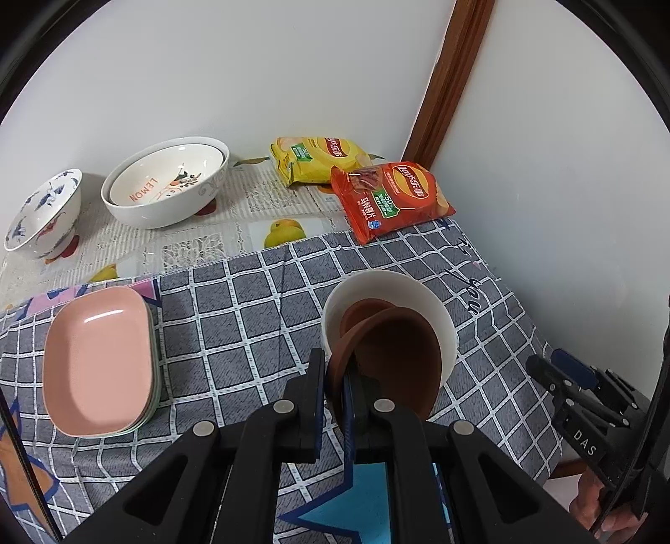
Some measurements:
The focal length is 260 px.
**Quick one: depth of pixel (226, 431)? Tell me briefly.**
Depth: 65 mm.

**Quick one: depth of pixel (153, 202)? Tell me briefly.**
Depth: 222 mm.

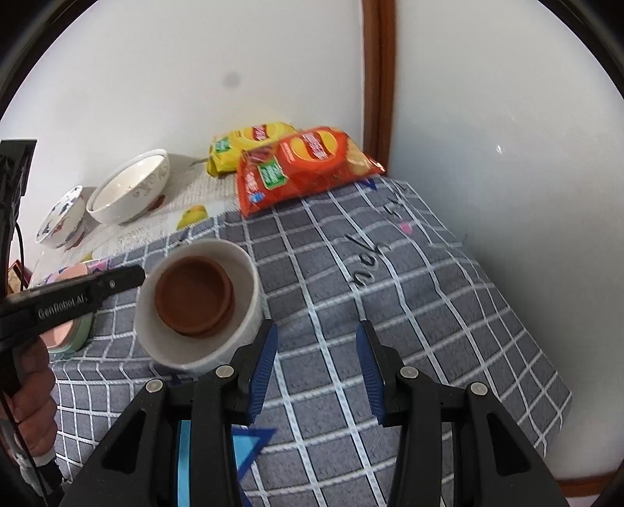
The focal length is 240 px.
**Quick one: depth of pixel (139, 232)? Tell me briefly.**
Depth: 308 mm.

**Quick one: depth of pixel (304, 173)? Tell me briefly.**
Depth: 294 mm.

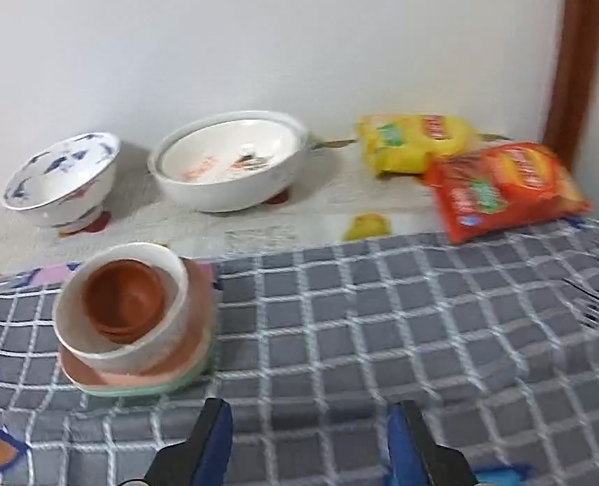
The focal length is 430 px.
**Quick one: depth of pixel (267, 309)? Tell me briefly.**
Depth: 400 mm.

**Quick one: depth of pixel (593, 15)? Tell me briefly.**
Depth: 478 mm.

